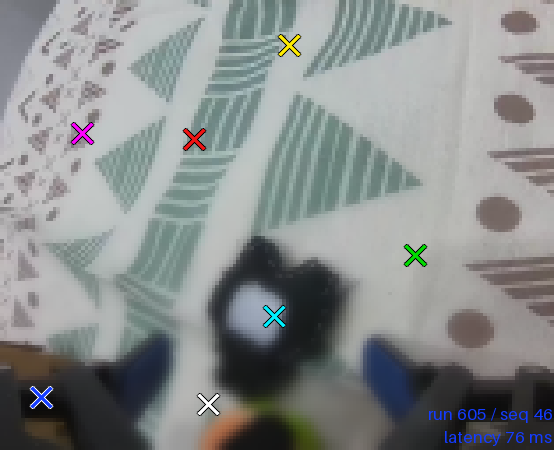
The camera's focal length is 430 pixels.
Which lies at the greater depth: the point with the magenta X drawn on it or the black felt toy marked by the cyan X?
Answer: The point with the magenta X drawn on it
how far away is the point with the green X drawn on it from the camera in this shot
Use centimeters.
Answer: 15.9 cm
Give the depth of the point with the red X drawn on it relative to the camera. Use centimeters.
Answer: 24.9 cm
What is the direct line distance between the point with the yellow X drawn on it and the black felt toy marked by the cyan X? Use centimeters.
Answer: 14.8 cm
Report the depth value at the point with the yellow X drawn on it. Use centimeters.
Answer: 22.3 cm
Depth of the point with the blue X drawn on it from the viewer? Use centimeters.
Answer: 7.6 cm
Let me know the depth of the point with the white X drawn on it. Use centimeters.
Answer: 19.1 cm
